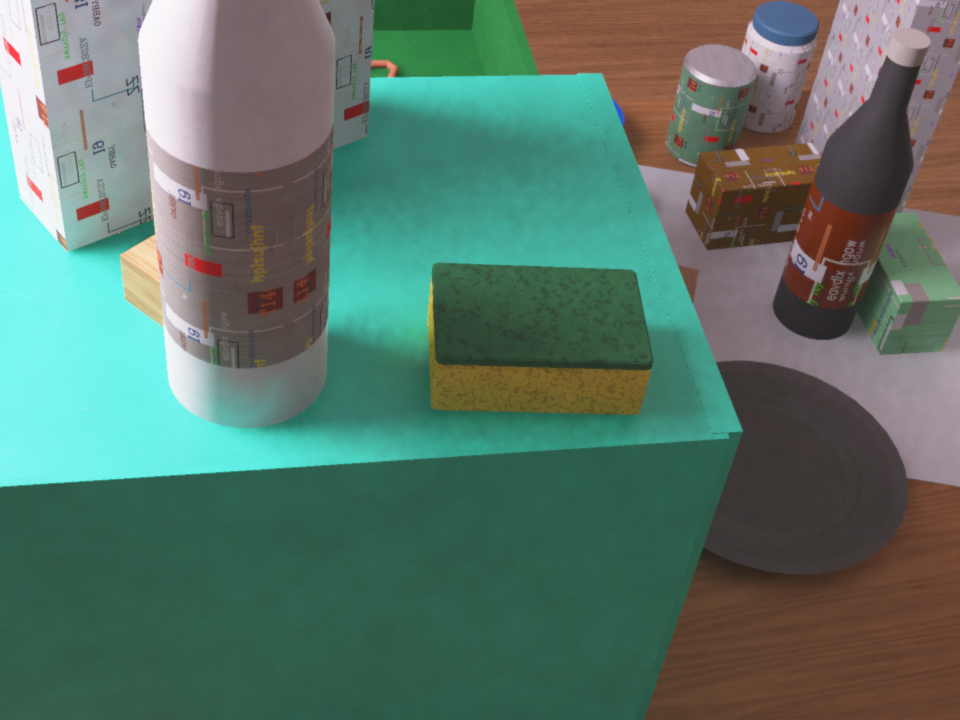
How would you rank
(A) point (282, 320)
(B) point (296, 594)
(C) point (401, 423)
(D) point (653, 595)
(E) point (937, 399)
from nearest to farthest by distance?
(A) point (282, 320), (C) point (401, 423), (B) point (296, 594), (D) point (653, 595), (E) point (937, 399)

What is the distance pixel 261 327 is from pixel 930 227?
3.302ft

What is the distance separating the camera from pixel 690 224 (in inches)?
55.30

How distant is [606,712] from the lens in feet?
2.796

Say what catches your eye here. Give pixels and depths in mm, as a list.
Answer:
- box [909, 293]: 1256 mm
- jar [778, 63]: 1458 mm

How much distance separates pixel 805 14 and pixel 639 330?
909mm

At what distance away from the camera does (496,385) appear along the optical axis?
661 millimetres

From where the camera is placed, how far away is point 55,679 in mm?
730

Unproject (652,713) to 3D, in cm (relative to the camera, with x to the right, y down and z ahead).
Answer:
(12.4, 25.4, 100.7)

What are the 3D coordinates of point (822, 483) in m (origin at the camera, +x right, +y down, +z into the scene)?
(0.286, 0.103, 1.172)

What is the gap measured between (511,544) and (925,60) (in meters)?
0.730

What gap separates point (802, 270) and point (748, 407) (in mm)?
140

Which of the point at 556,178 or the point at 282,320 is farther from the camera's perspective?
the point at 556,178

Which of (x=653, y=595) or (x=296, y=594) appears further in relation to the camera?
(x=653, y=595)

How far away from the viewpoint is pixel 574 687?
82.4 centimetres

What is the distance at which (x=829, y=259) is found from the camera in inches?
48.68

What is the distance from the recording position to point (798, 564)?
109.7cm

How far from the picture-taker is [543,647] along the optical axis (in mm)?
787
